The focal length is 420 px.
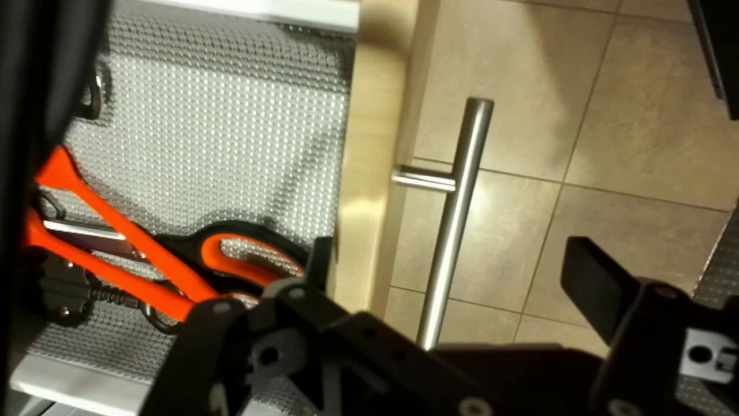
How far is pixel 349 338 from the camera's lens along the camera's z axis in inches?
3.50

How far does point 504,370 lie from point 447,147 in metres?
0.904

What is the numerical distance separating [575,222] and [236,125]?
889 mm

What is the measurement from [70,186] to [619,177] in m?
0.969

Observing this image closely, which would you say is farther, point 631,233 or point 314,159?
point 631,233

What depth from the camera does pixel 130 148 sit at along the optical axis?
11.02 inches

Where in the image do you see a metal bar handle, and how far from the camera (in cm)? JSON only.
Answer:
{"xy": [456, 225], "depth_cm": 19.7}

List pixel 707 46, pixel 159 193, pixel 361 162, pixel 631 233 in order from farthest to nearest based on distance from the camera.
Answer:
pixel 631 233, pixel 707 46, pixel 159 193, pixel 361 162

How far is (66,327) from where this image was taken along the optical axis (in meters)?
0.327

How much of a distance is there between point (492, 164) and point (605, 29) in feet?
1.109

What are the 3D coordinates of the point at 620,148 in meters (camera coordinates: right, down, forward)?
(0.527, -0.129, 0.897)

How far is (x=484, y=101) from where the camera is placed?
17.5cm

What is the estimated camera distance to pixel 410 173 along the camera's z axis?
189 millimetres

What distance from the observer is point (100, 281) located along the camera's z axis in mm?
316

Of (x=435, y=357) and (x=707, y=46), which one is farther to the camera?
(x=707, y=46)

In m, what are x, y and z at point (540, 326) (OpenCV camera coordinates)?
(0.419, 0.292, 1.054)

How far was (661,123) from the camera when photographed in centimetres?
87.0

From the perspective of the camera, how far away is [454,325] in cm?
110.0
